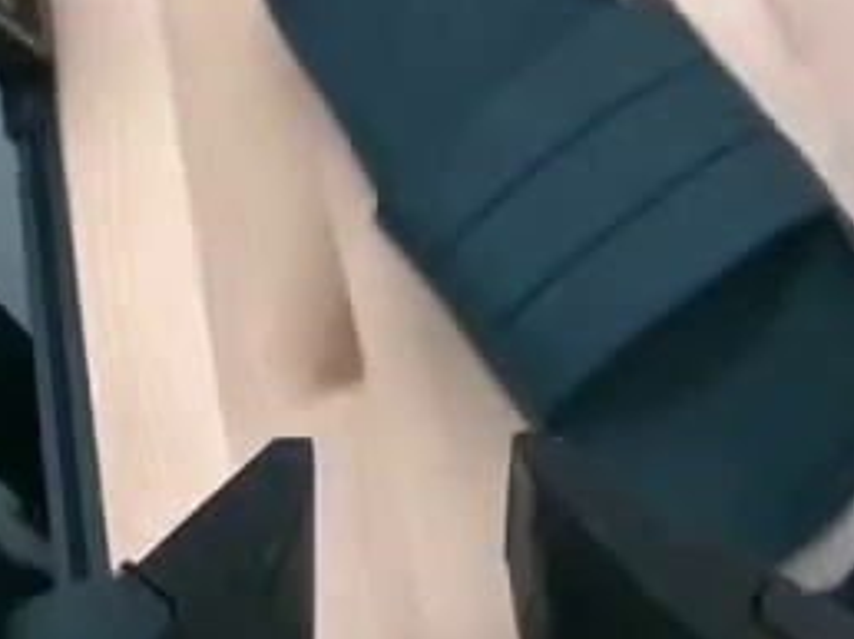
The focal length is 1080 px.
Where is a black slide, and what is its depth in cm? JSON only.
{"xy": [610, 213], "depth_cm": 23.5}
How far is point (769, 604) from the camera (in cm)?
6.9
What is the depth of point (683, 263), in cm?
23.0
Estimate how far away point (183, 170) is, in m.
0.35
